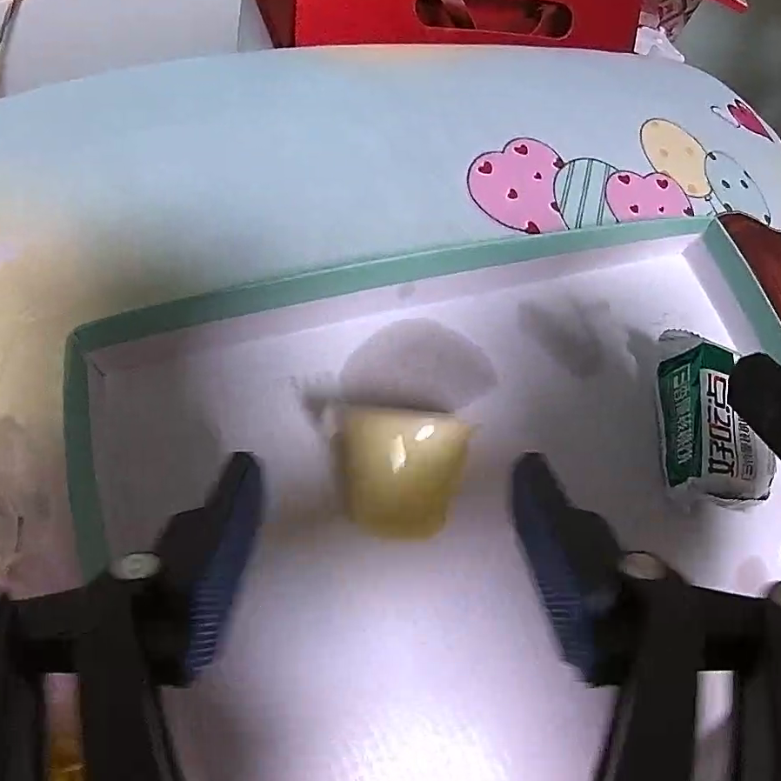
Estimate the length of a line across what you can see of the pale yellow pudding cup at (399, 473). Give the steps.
Real size ≈ 3.5 cm
Opposite edges: (338, 467), (460, 479)
Size in pixels = √((460 - 338)² + (479 - 467)²) = 123 px
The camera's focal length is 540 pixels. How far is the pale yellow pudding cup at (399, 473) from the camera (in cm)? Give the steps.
Distance from the camera = focal length · real size / size in pixels = 540 · 3.5 / 123 = 15.4 cm
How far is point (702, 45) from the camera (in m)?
0.859
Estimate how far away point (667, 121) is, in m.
0.309
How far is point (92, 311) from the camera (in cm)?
17.5
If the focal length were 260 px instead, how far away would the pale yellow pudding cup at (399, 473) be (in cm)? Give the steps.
Distance from the camera = focal length · real size / size in pixels = 260 · 3.5 / 123 = 7.4 cm
